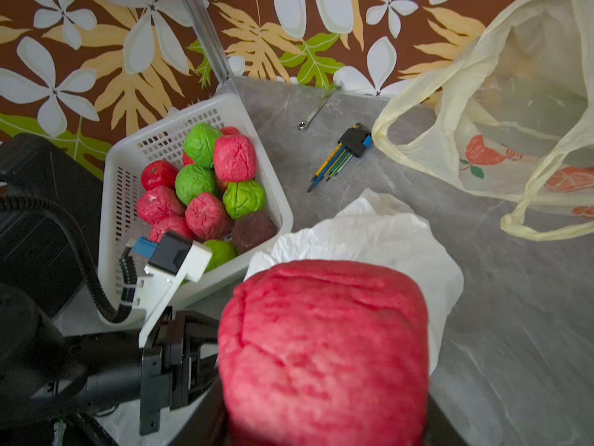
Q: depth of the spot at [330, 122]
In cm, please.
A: I'd say 55.3 centimeters.
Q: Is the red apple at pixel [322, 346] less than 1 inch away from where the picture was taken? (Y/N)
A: N
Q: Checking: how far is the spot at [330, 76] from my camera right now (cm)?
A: I'd say 62.0 centimeters.
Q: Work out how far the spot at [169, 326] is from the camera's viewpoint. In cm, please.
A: Looks like 24.1 centimeters.
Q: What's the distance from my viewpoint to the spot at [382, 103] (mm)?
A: About 547 millimeters from the camera.
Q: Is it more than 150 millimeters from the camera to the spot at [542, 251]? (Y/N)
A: Y
